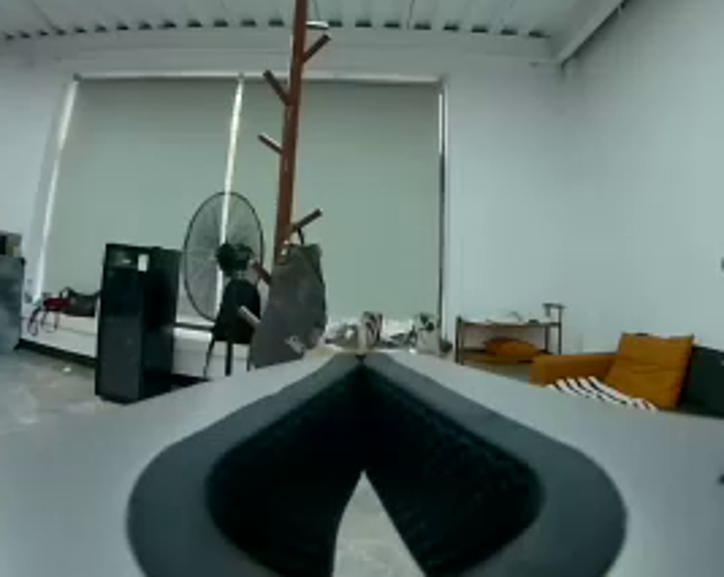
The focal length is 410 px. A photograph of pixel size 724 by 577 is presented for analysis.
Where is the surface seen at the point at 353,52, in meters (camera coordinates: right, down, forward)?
(-0.064, -1.866, 2.878)

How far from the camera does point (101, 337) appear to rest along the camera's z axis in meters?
2.539

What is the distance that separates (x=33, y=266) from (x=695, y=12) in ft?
16.950

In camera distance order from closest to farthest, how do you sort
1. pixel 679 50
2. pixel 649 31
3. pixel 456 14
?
1. pixel 679 50
2. pixel 649 31
3. pixel 456 14

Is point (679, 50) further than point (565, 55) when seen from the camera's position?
No

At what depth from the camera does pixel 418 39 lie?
2.816m

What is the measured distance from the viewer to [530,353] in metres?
2.689

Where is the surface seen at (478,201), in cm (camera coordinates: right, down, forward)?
(90.9, -64.4, 306.0)

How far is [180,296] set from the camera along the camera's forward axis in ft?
10.525

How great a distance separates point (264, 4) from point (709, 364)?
11.675ft

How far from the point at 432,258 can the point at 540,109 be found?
5.019ft

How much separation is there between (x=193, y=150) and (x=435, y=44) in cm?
221.1

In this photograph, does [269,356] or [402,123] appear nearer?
[269,356]

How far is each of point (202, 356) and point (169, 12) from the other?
2722 mm

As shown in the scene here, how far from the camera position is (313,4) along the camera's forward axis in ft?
8.113

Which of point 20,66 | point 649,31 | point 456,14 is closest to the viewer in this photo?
point 649,31

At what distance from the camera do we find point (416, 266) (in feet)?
10.727

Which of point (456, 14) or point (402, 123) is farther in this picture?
point (402, 123)

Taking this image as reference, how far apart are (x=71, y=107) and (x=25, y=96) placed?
501 mm

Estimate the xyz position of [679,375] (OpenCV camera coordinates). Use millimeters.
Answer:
(1535, 516, 1803)

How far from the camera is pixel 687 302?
196.1 centimetres

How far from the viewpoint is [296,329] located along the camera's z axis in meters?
0.776

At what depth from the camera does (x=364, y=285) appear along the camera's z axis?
10.808 feet
